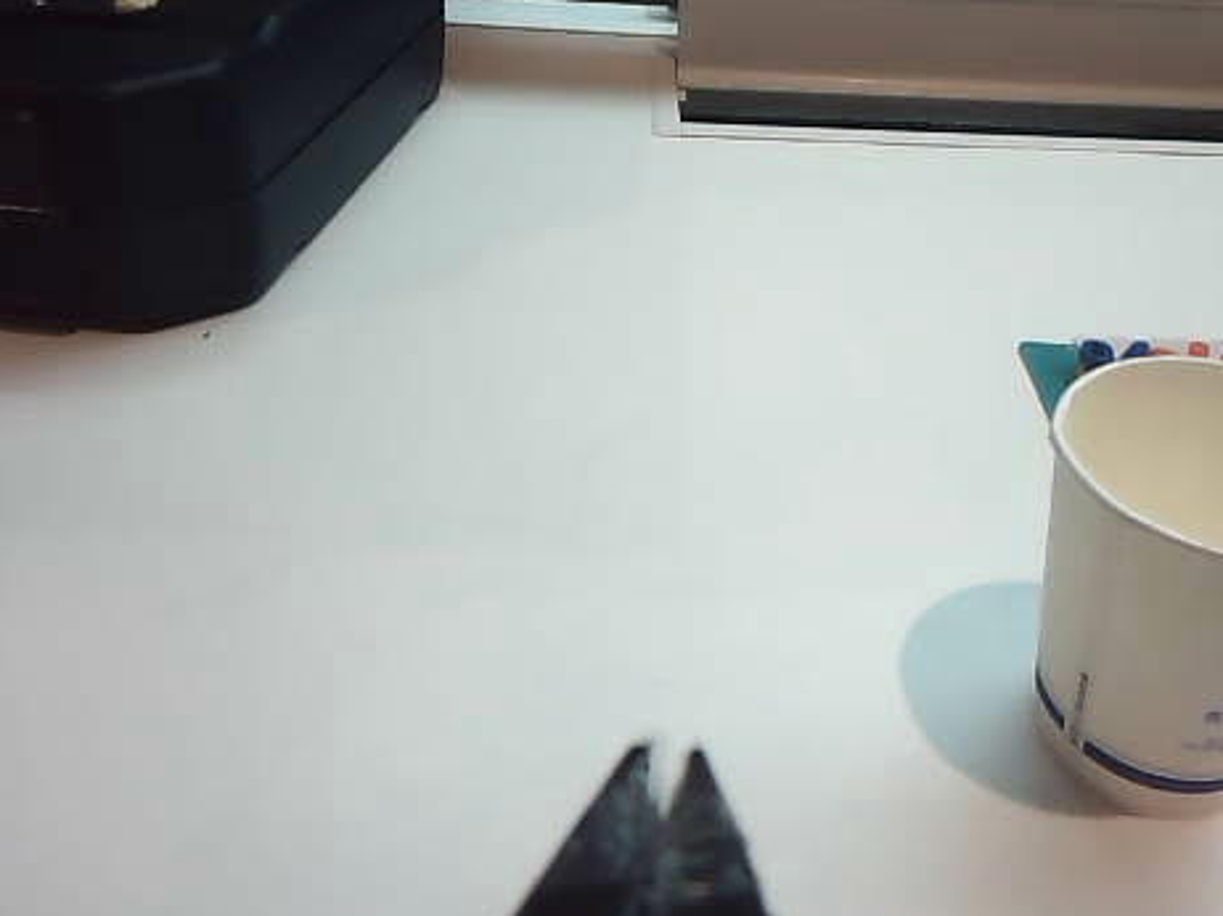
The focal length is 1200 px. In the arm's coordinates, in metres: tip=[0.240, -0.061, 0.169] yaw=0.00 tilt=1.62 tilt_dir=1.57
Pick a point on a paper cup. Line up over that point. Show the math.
Paper cup: pixel (1208, 578)
Where the gripper would land: below the picture
Gap right in the picture ≈ 0.093 m
Gap up in the picture ≈ 0.116 m
Picture right, in the arm's axes = (cos(yaw), sin(yaw)) = (cos(0.00), sin(0.00)) = (1.000, 0.000)
Picture up, in the arm's axes = (-sin(yaw), cos(yaw)) = (0.000, 1.000)
Move = gap right · picture right + gap up · picture up = 0.093 · (1.000, 0.000) + 0.116 · (0.000, 1.000) = (0.093, 0.116) m
Target = tip + move = (0.240, -0.061) + (0.093, 0.116) = (0.333, 0.055) m
Length of the move = √(0.093² + 0.116²) = 0.149 m
Lined up already (within 0.02 m)? 0.149 ≥ 0.02, so no
